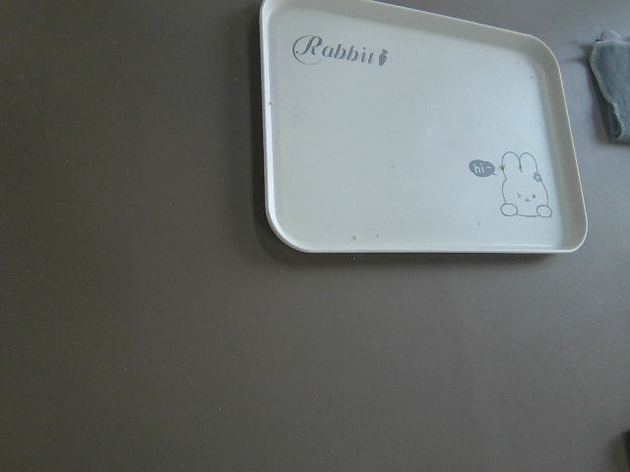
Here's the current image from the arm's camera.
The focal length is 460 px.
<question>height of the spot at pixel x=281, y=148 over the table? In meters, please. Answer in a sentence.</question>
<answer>Measured up from the table, the spot at pixel x=281, y=148 is at 0.000 m.</answer>
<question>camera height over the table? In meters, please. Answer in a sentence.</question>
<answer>The camera is 0.315 m above the table.</answer>
